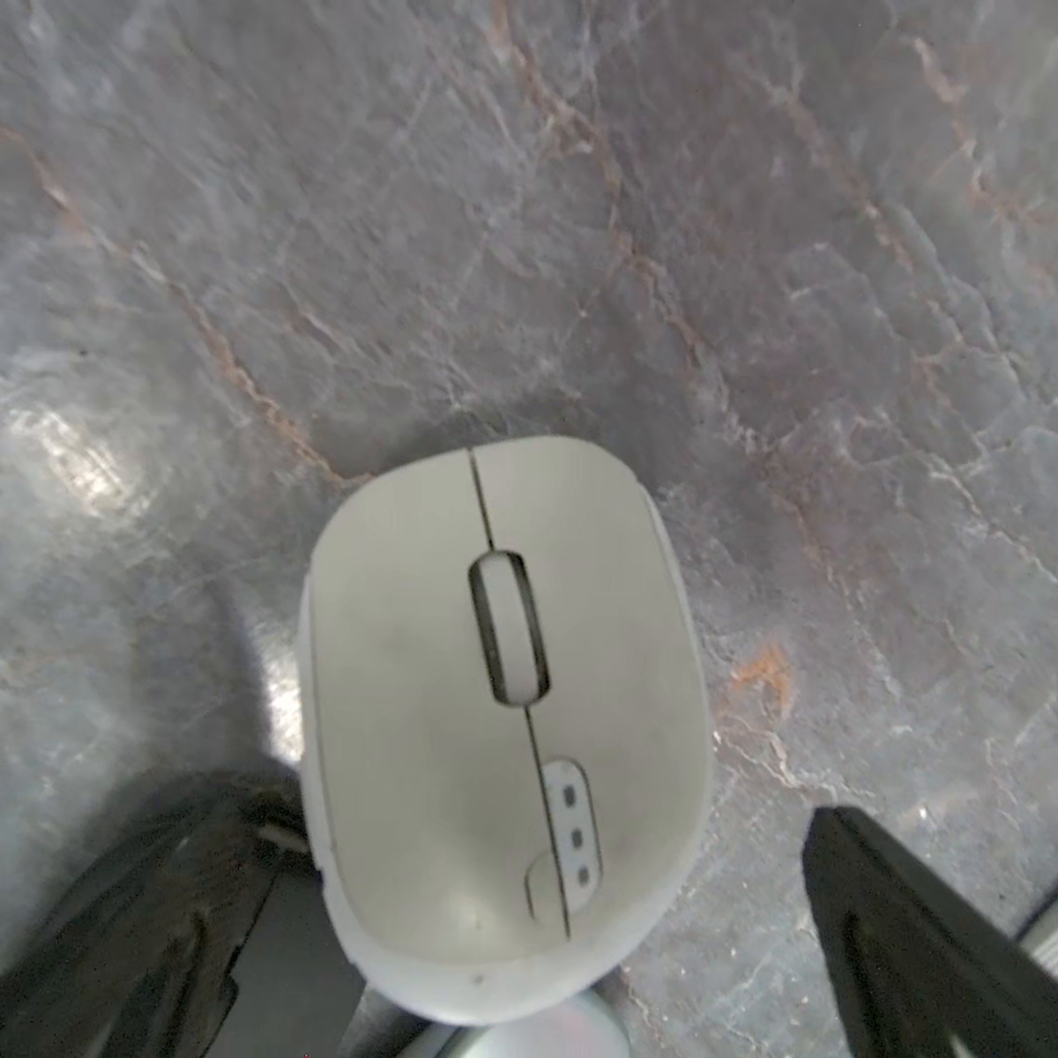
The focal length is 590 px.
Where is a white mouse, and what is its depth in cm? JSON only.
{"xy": [502, 689], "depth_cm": 8.5}
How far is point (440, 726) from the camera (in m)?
0.083
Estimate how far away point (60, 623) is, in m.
0.095
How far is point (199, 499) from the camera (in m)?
0.095
